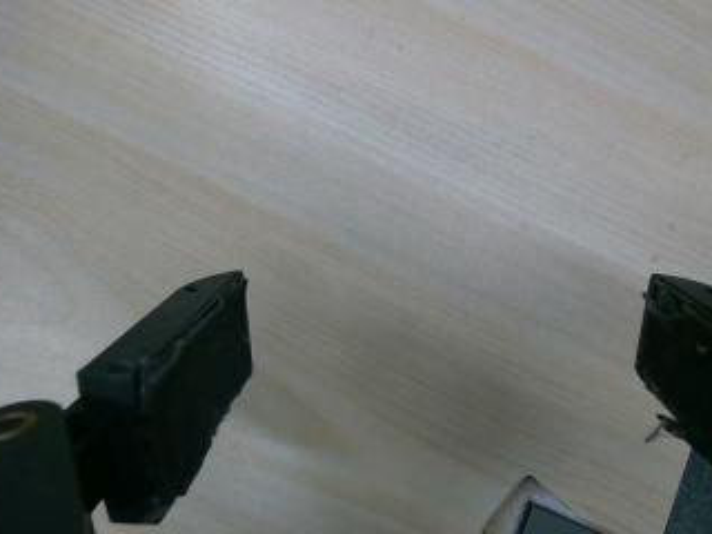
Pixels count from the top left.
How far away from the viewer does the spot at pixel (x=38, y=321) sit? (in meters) Roughly 0.134 meters.
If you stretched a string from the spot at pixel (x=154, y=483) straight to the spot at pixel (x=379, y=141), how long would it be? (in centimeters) Just about 10.3 centimeters.
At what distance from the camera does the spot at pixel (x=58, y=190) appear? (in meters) Estimated at 0.140 meters.
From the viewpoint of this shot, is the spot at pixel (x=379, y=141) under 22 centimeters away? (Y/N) Y
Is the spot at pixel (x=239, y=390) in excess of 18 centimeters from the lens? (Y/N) N
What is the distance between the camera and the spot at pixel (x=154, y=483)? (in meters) About 0.067 meters.
